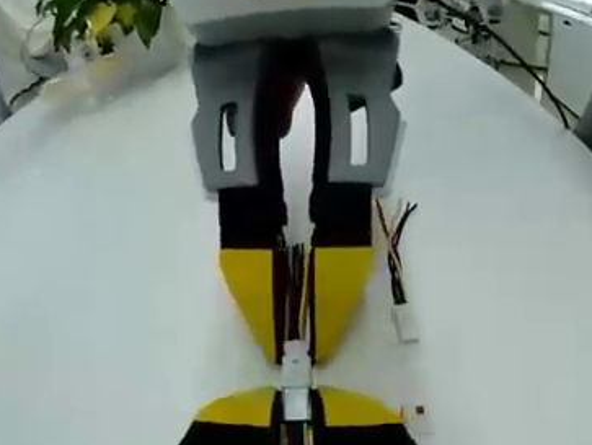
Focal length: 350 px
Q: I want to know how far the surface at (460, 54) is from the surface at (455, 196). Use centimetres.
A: 38.6 centimetres
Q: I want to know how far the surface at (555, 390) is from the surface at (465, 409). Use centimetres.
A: 4.4 centimetres
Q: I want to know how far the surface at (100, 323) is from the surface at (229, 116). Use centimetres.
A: 13.0 centimetres
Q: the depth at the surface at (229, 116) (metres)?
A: 0.132 metres
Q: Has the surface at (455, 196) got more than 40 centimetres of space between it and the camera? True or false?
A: false
